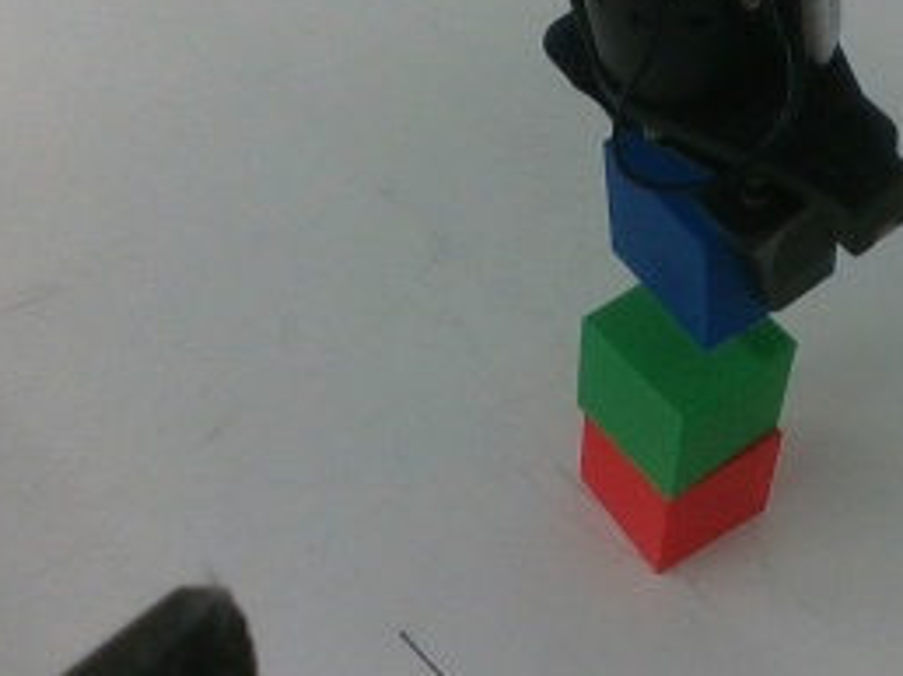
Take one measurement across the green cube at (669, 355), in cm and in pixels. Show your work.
True size ≈ 6.5 cm
Edges: (619, 299), (750, 444)
Apparent size = sqrt((750 - 619)^2 + (444 - 299)^2) = 195 px
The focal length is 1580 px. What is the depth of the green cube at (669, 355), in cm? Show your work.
Depth = focal length * true size / apparent size = 1580 * 6.5 / 195 = 52.7 cm
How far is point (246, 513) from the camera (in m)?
0.557
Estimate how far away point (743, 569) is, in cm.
56.0
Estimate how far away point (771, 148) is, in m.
0.361
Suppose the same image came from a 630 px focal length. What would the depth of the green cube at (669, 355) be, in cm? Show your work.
Depth = focal length * true size / apparent size = 630 * 6.5 / 195 = 21.0 cm
